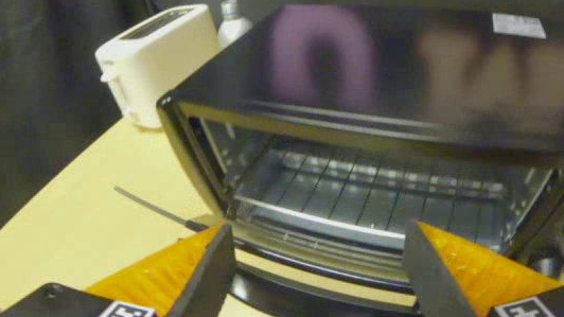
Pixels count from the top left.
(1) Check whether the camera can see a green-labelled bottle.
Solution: No.
(2) I want to know how far the surface at (532, 267) is from the camera.
Solution: 20.3 cm or so.
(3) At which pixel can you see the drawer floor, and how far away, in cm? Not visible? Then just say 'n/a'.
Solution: n/a
